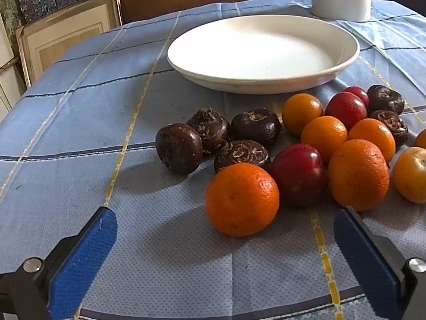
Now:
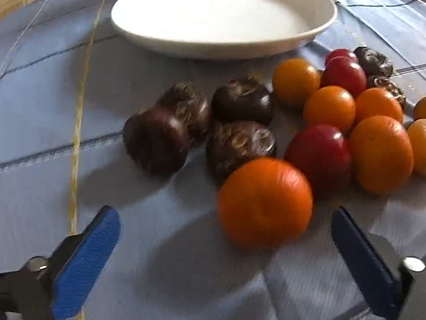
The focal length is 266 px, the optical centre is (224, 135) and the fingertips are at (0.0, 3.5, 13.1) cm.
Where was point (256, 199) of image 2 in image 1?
[231, 195]
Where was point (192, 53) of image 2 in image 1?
[224, 86]
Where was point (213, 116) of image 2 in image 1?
[228, 136]
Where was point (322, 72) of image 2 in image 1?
[326, 105]
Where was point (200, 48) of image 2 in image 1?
[231, 82]
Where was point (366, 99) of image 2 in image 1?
[357, 127]
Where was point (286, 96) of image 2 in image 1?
[291, 124]
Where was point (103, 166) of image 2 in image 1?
[140, 164]
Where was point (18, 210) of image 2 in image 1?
[68, 186]
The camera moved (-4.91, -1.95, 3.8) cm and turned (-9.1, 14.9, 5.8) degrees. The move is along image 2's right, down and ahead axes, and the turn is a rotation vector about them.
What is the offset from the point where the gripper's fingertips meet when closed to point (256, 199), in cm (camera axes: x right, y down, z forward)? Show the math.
Match in image 1: (231, 195)
Lens distortion: small
With the camera's turn undone = (231, 195) rotated by (9.1, -14.9, -5.8) degrees = (165, 155)
Shift in x = 165 - 256 = -91 px
Pixels from centre = 165 - 224 = -59 px
Depth = (focal length * move right - pixels from centre * move ahead) / shift = (266 * (-4.91) - (-59) * 3.8) / (-91) = (-1306.06 - (-224.2)) / (-91) = -1081.86 / (-91) = 11.9 cm
Right of the camera = (x - centre x) * depth / focal length = (256 - 224) * 11.9 / 266 = 1.4 cm
Down from the camera = (y - centre y) * depth / focal length = (199 - 135) * 11.9 / 266 = 2.9 cm
From the fingertips = (right, down, depth) - fingertips = (1.4, 2.9, 11.9) - (0.0, 3.5, 13.1) = (1.4, -0.6, -1.2) cm
Would closing now pinch that exact spot? yes
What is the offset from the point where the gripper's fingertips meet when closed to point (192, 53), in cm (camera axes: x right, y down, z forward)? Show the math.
Match in image 1: (224, 86)
Lens distortion: small
With the camera's turn undone = (224, 86) rotated by (9.1, -14.9, -5.8) degrees = (144, 42)
Shift in x = 144 - 192 = -48 px
Pixels from centre = 144 - 224 = -80 px
Depth = (focal length * move right - pixels from centre * move ahead) / shift = (266 * (-4.91) - (-80) * 3.8) / (-48) = (-1306.06 - (-304)) / (-48) = -1002.06 / (-48) = 20.9 cm
Right of the camera ~ -2.7 cm
Down from the camera ~ -6.7 cm
From the fingertips = (right, down, depth) - fingertips = (-2.7, -6.7, 20.9) - (0.0, 3.5, 13.1) = (-2.7, -10.2, 7.8) cm
Would closing now pinch that exact spot? no
